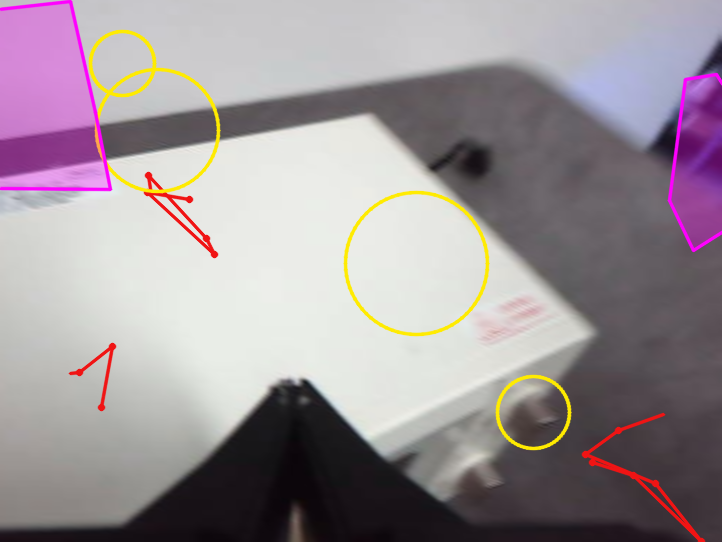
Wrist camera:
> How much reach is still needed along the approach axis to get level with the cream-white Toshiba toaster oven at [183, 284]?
around 18.3 centimetres
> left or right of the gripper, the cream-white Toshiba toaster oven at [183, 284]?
left
